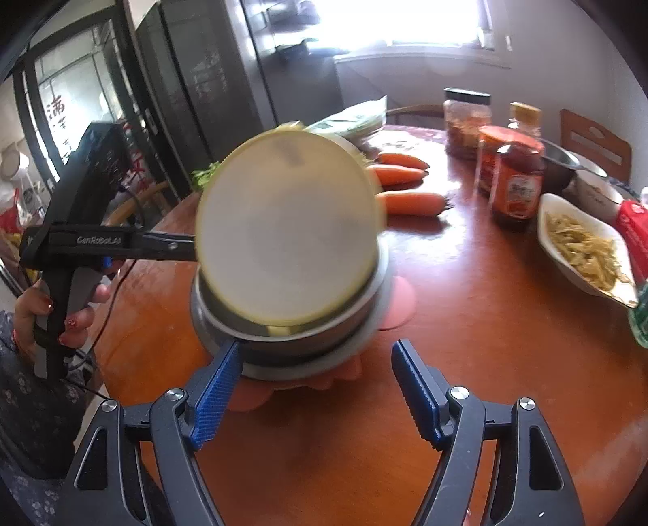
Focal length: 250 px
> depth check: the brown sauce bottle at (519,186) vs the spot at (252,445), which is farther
The brown sauce bottle at (519,186).
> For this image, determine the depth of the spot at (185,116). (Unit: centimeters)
102.4 centimeters.
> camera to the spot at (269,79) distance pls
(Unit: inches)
29.7 inches.
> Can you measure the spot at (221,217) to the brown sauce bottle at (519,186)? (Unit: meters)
0.290 meters.
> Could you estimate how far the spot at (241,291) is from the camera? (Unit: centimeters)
13.2 centimeters.
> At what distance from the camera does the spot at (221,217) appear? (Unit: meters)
0.132 meters.
